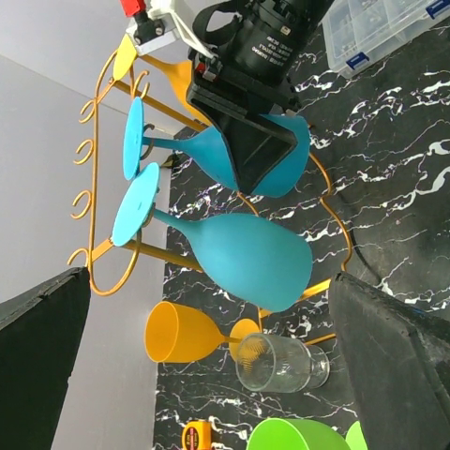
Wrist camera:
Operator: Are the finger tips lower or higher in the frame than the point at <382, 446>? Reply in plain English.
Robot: In the frame, the finger tips appear higher than the point at <382, 446>.
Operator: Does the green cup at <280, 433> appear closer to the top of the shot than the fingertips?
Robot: No.
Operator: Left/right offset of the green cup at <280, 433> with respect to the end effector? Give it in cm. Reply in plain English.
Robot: Roughly 6.8 cm to the right for the green cup at <280, 433>.
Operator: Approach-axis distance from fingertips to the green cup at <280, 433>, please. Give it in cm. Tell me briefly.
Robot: Close to 1.7 cm.
